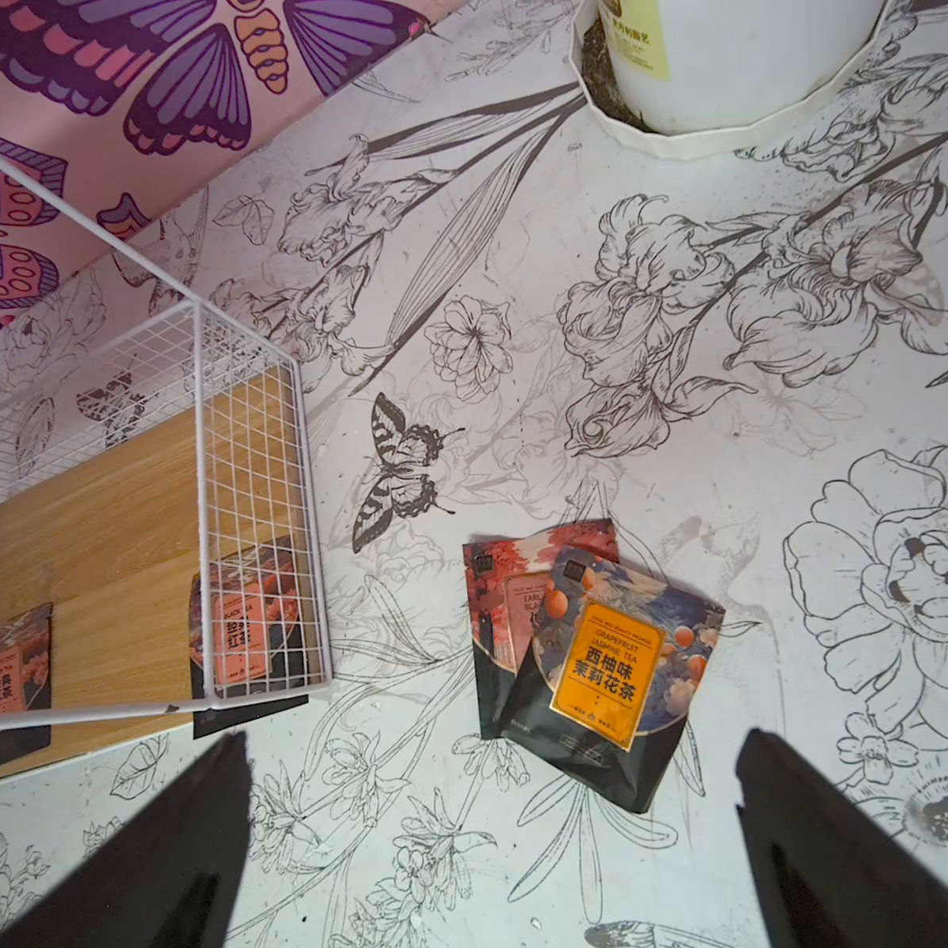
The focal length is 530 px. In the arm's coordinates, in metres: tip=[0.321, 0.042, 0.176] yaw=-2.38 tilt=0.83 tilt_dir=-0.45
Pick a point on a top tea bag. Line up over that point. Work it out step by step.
Top tea bag: at (608, 675)
Where the gripper would land: (625, 695)
Offset right in the image ≈ -0.007 m
Offset up in the image ≈ 0.008 m
Image right, in the arm's axes = (cos(yaw), sin(yaw)) = (cos(-2.38), sin(-2.38)) = (-0.724, -0.690)
Image up, in the arm's axes = (-sin(yaw), cos(yaw)) = (0.690, -0.724)
Move = offset right × image right + offset up × image up = -0.007 × (-0.724, -0.690) + 0.008 × (0.690, -0.724) = (0.011, -0.001) m
New position = tip + move = (0.321, 0.042) + (0.011, -0.001) = (0.332, 0.041) m
Length of the move = √(0.011² + (-0.001)²) = 0.011 m
Already lined up (within 0.02 m)? 0.011 < 0.02, so yes
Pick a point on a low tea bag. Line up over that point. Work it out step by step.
Low tea bag: at (7, 682)
Where the gripper would land: (625, 695)
Offset right in the image ≈ -0.413 m
Offset up in the image ≈ -0.008 m (as if seen from straight overhead; perspective puts the point's pixel above the landing spot)
Image right, in the arm's axes = (cos(yaw), sin(yaw)) = (cos(-2.38), sin(-2.38)) = (-0.724, -0.690)
Image up, in the arm's axes = (-sin(yaw), cos(yaw)) = (0.690, -0.724)
Move = offset right × image right + offset up × image up = -0.413 × (-0.724, -0.690) + (-0.008) × (0.690, -0.724) = (0.293, 0.291) m
New position = tip + move = (0.321, 0.042) + (0.293, 0.291) = (0.614, 0.333) m
Length of the move = √(0.293² + 0.291²) = 0.413 m
Already lined up (within 0.02 m)? 0.413 ≥ 0.02, so no
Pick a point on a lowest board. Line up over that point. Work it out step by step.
Lowest board: at (119, 533)
Where the gripper would land: (625, 695)
Offset right in the image ≈ -0.337 m
Offset up in the image ≈ 0.084 m
Image right, in the arm's axes = (cos(yaw), sin(yaw)) = (cos(-2.38), sin(-2.38)) = (-0.724, -0.690)
Image up, in the arm's axes = (-sin(yaw), cos(yaw)) = (0.690, -0.724)
Move = offset right × image right + offset up × image up = -0.337 × (-0.724, -0.690) + 0.084 × (0.690, -0.724) = (0.302, 0.172) m
New position = tip + move = (0.321, 0.042) + (0.302, 0.172) = (0.623, 0.214) m
Length of the move = √(0.302² + 0.172²) = 0.348 m
Already lined up (within 0.02 m)? 0.348 ≥ 0.02, so no
